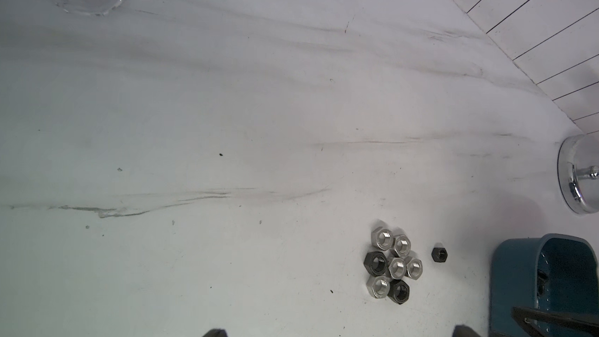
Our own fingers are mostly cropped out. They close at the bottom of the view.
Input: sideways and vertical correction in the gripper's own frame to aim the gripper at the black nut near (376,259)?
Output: right 5.4 cm; down 9.3 cm
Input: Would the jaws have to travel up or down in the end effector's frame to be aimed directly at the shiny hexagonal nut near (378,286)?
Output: down
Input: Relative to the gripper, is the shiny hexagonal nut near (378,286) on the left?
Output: no
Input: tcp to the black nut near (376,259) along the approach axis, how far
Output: 15.7 cm
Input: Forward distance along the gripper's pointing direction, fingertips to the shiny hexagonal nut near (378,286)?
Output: 14.4 cm
